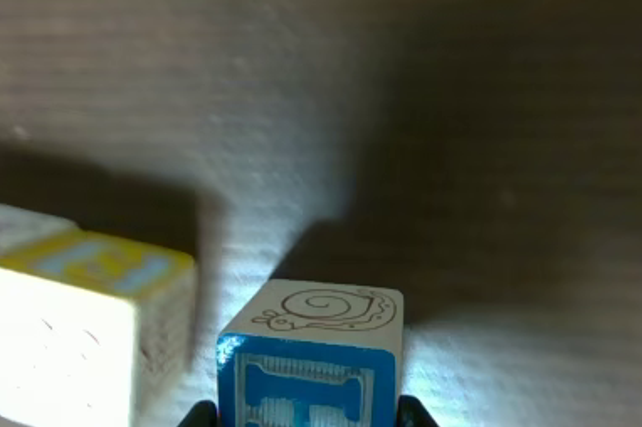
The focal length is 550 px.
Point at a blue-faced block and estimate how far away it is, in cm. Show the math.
Location: (311, 342)
Edge pixels: (219, 384), (395, 398)
Size in pixels = √((395 − 219)² + (398 − 384)²) = 177 px
Real size ≈ 2.7 cm
Depth = focal length × real size ÷ size in pixels = 550 × 2.7 ÷ 177 = 8.4 cm
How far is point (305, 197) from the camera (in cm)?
11.2
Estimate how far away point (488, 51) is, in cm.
9.8
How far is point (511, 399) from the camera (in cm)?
11.3
